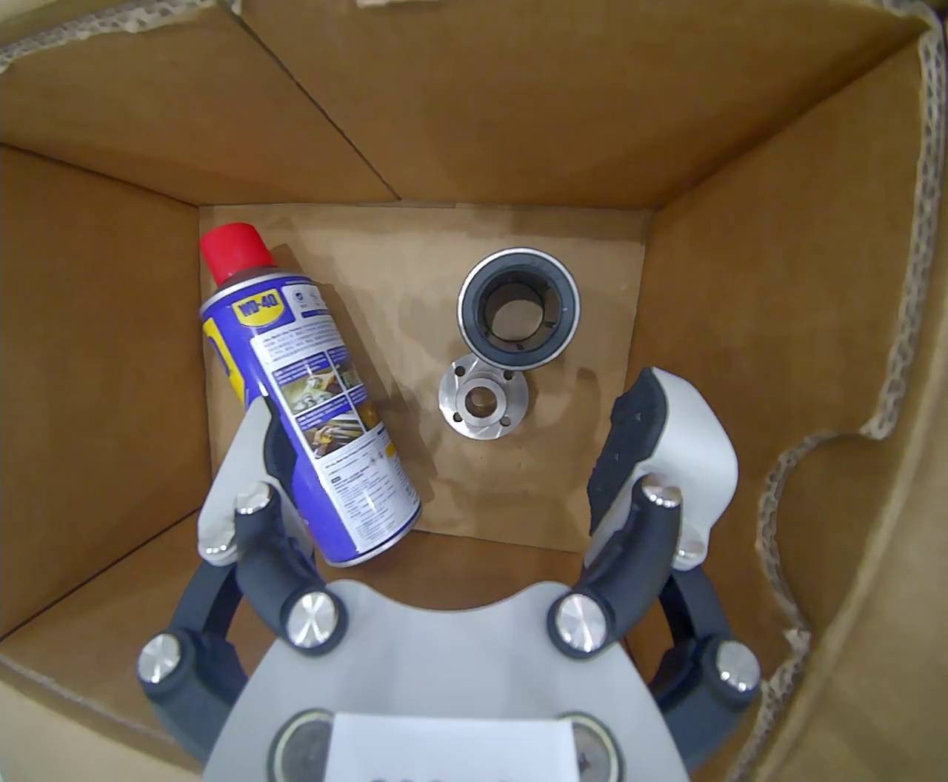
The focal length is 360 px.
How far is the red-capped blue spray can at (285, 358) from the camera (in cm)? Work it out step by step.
Real size ≈ 19.2 cm
Edge pixels: (218, 226), (384, 551)
Size in the image = √((384 - 218)² + (551 - 226)²) = 365 px
Depth = focal length × real size / size in the image = 360 × 19.2 / 365 = 18.9 cm
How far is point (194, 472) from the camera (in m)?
0.247
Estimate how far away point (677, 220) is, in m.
0.162
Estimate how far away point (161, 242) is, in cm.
20.5
